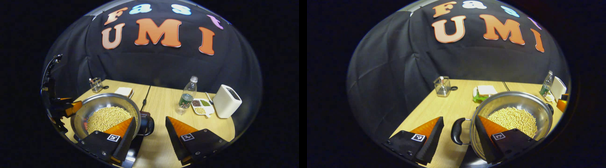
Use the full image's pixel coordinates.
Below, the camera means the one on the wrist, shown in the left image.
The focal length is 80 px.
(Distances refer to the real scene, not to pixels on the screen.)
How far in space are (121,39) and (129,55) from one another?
0.179 metres

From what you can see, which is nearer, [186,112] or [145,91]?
[186,112]

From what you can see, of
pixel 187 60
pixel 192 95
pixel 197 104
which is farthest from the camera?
pixel 187 60

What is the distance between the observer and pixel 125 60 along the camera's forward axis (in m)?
0.579

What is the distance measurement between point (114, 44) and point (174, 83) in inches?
25.91

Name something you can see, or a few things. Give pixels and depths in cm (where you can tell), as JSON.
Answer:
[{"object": "dark cooktop", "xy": [134, 149]}, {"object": "pot", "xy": [105, 109]}, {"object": "bottle", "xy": [188, 95], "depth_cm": 31.0}, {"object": "bean dish", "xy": [201, 106], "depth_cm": 37.0}, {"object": "white box", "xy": [226, 101]}]

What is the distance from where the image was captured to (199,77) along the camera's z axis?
1.903 feet

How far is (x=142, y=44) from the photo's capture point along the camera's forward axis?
0.490 meters

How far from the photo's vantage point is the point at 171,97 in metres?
0.480

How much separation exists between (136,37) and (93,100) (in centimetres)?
55.3

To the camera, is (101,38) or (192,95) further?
(101,38)

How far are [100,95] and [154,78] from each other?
480mm

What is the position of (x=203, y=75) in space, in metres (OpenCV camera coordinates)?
(0.497, -0.104, 0.561)

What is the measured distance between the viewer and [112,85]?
0.592 meters

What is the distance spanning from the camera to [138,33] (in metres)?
0.435

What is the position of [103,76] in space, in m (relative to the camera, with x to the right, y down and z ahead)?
(-0.507, -0.115, 0.712)

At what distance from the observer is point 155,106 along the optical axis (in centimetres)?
40.2

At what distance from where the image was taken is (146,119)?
0.269m
